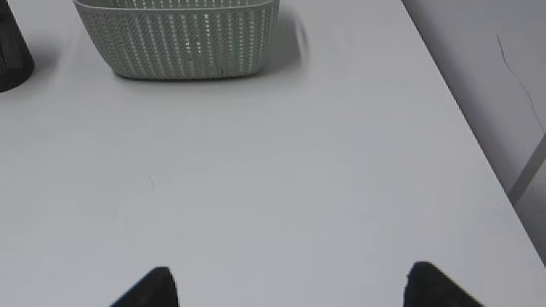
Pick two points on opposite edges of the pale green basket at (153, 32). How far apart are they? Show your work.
Actual size ≈ 17.5 cm
Opposite edges: (88, 32), (272, 32)
Size in the image = 272 - 88 = 184 px
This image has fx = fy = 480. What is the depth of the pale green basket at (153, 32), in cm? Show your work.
Depth = focal length × actual size / size in the image = 480 × 17.5 / 184 = 45.7 cm
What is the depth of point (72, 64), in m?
0.518
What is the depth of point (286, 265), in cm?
37.5
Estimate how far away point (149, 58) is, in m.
0.478
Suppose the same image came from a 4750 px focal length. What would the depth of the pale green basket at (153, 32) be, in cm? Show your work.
Depth = focal length × actual size / size in the image = 4750 × 17.5 / 184 = 451.8 cm
